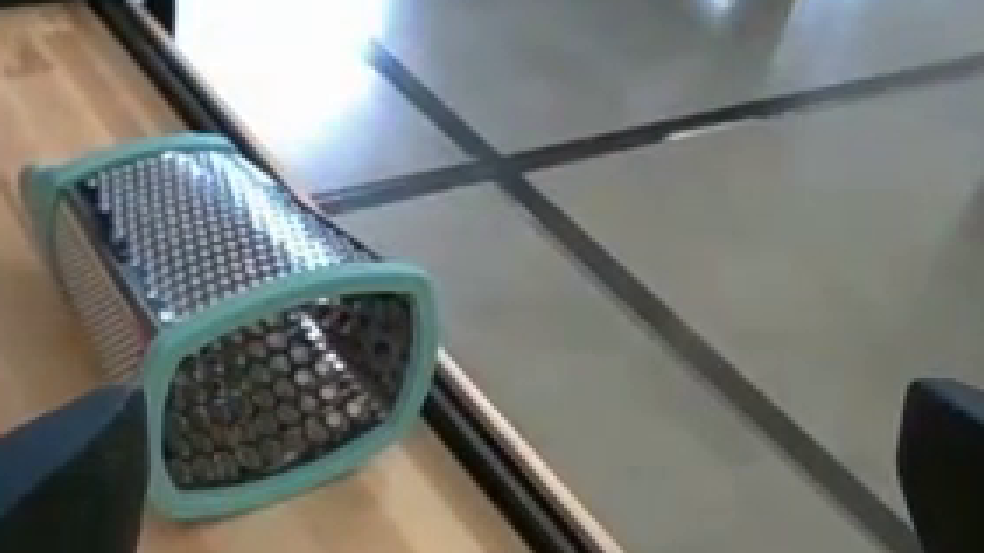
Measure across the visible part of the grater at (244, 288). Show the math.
True size: about 20.7 cm
Edges: (177, 136), (329, 479)
Apparent size = sqrt((329 - 177)^2 + (479 - 136)^2) = 375 px
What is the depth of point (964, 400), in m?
0.099
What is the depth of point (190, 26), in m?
2.645
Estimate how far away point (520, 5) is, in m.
3.075
